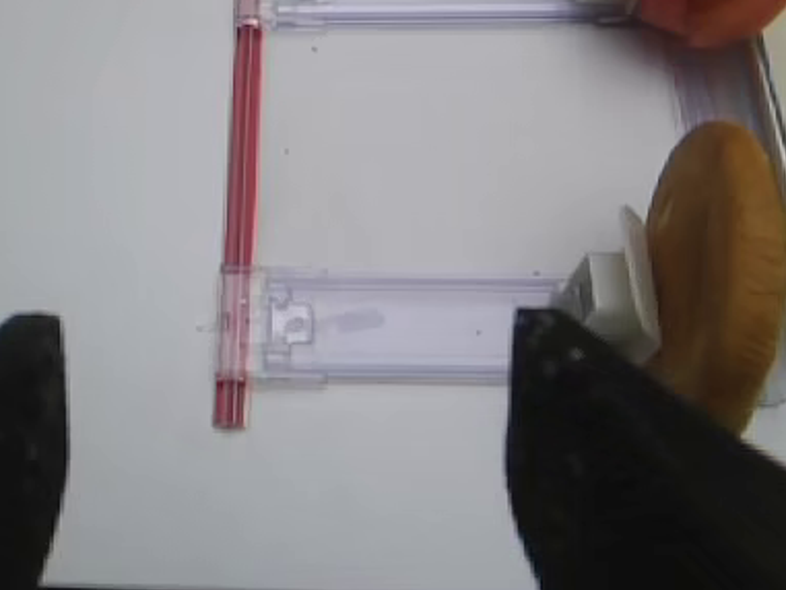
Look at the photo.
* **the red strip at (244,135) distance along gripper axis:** 25 centimetres.
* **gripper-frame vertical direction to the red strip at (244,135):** Down.
